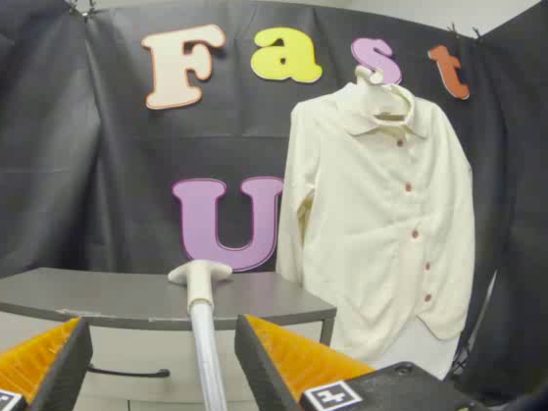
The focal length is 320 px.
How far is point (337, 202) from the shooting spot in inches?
22.03

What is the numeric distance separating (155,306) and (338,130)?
46.3cm

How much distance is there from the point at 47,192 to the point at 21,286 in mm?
335

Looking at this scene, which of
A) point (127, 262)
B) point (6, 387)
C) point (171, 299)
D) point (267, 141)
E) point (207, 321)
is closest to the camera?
point (6, 387)

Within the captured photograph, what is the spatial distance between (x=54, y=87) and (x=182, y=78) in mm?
388

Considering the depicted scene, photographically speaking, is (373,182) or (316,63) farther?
(316,63)

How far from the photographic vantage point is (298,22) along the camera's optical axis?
1.011m

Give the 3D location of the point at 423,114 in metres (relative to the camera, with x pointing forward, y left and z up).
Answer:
(0.643, -0.353, 0.216)

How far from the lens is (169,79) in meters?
0.870

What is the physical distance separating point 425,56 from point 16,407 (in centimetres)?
152.0

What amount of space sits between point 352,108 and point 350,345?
495 mm

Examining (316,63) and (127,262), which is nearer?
(127,262)

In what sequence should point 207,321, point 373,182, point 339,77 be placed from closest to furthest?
point 207,321, point 373,182, point 339,77

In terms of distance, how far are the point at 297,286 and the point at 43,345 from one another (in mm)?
476

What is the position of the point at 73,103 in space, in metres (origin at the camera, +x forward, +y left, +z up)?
(0.715, 0.537, 0.328)

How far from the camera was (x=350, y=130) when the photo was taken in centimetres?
58.9

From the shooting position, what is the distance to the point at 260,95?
0.933 meters

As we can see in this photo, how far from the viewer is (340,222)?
55.4cm

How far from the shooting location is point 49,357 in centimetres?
8.9

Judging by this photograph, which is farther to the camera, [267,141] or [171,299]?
[267,141]

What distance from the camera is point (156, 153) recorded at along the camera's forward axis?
2.805 feet

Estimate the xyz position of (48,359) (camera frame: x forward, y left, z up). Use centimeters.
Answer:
(8.7, 7.9, -7.2)

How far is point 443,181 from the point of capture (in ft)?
2.032
